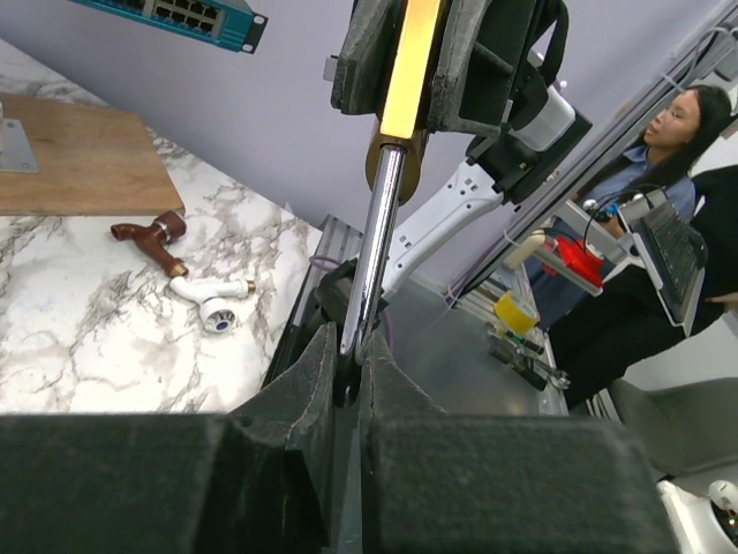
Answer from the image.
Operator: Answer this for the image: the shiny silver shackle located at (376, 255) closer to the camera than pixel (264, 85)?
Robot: Yes.
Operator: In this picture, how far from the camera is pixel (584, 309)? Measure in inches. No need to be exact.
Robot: 61 in.
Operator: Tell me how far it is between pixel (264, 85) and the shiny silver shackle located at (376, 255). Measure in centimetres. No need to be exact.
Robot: 70 cm.
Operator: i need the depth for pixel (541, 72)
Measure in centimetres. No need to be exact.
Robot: 31 cm.
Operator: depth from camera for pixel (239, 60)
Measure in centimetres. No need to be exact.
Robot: 71 cm.
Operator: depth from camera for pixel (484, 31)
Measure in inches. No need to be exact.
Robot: 6 in.
